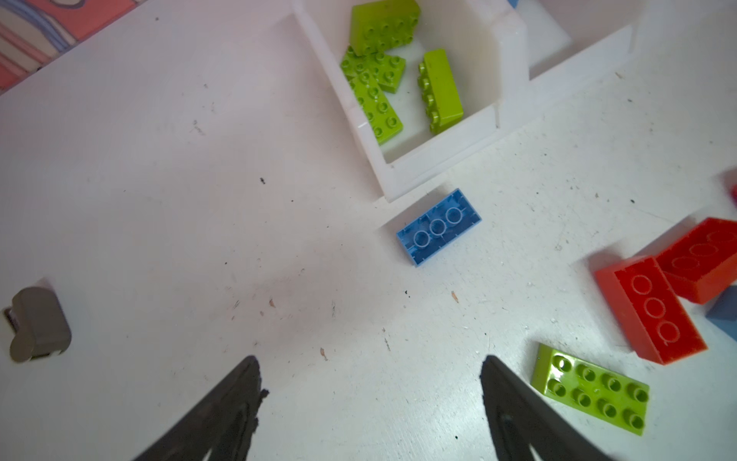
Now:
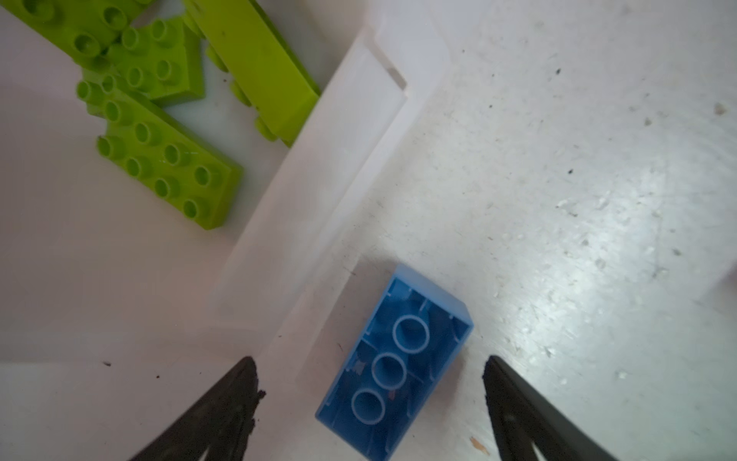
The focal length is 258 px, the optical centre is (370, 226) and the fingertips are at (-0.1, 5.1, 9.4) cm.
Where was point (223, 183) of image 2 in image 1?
[396, 130]
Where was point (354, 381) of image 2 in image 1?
[419, 226]
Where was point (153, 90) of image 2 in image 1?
[379, 79]
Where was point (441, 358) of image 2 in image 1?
[463, 228]
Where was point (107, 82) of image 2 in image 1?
[359, 66]
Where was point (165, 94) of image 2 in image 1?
[384, 83]
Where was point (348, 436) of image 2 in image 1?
[408, 246]
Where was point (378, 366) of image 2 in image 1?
[433, 223]
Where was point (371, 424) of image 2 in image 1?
[419, 247]
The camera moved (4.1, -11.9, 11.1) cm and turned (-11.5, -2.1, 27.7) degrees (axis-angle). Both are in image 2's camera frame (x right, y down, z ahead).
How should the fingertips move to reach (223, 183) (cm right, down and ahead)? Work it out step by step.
Match in image 1: (396, 130)
Lens distortion: small, but non-square pixels can throw off triangulation
Depth ≈ 11.5 cm
Right of the camera = (x - centre x) * depth / focal length = (223 - 370) * 11.5 / 258 = -6.6 cm
Down from the camera = (y - centre y) * depth / focal length = (183 - 226) * 11.5 / 258 = -1.9 cm
From the fingertips = (right, down, depth) - fingertips = (-6.6, -1.9, 11.5) - (-0.1, 5.1, 9.4) = (-6.5, -7.0, 2.1) cm
If I closed now, would that point be between the fingertips? no
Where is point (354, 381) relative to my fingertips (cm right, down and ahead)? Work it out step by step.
Match in image 1: (419, 226)
Lens distortion: small
With the camera's turn undone = (419, 226) rotated by (11.5, 2.1, -27.7) degrees = (412, 149)
Shift in y = 149 - 381 = -232 px
Pixels from centre = 149 - 226 = -77 px
Depth = (focal length * move down - pixels from centre * move ahead) / shift = (258 * (-11.9) - (-77) * 11.1) / (-232) = (-3070.2 - (-854.7)) / (-232) = -2215.5 / (-232) = 9.5 cm
Right of the camera ≈ -0.6 cm
Down from the camera ≈ 5.4 cm
From the fingertips = (right, down, depth) - fingertips = (-0.6, 5.4, 9.5) - (-0.1, 5.1, 9.4) = (-0.5, 0.3, 0.1) cm
If I closed now, would that point be between the fingertips? yes
